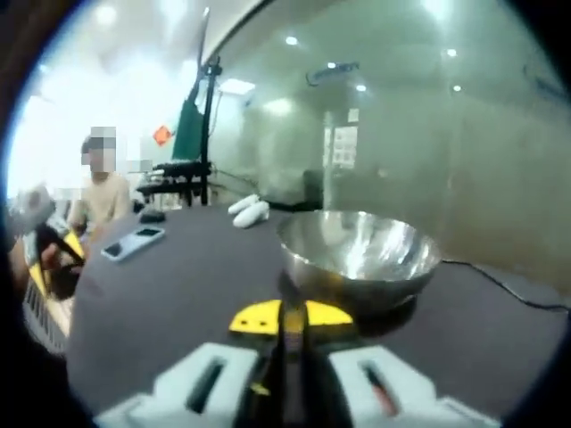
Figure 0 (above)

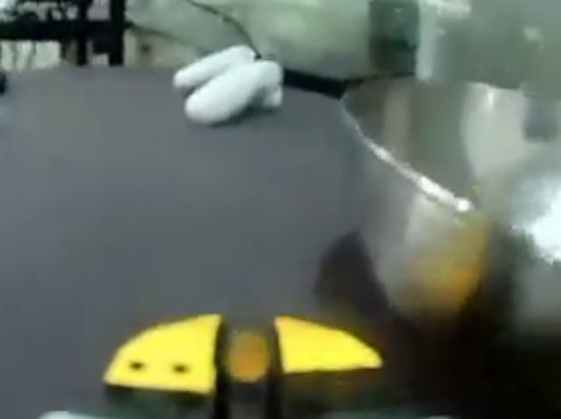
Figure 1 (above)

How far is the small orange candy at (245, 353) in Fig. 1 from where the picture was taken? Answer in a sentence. Relative to the camera, the small orange candy at (245, 353) in Fig. 1 sits at a depth of 0.117 metres.
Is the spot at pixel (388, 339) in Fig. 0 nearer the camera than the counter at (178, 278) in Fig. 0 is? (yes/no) yes
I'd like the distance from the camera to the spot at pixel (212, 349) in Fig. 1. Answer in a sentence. The spot at pixel (212, 349) in Fig. 1 appears at a camera distance of 0.098 metres.
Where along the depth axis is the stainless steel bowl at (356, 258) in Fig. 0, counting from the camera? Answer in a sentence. The stainless steel bowl at (356, 258) in Fig. 0 appears at a camera distance of 0.254 metres.
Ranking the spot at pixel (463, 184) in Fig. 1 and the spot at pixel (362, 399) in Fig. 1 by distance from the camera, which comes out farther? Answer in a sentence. Of the spot at pixel (463, 184) in Fig. 1 and the spot at pixel (362, 399) in Fig. 1, the one with the larger depth is the spot at pixel (463, 184) in Fig. 1.
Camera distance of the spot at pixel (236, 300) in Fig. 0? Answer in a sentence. From the lens, the spot at pixel (236, 300) in Fig. 0 is about 0.210 metres away.
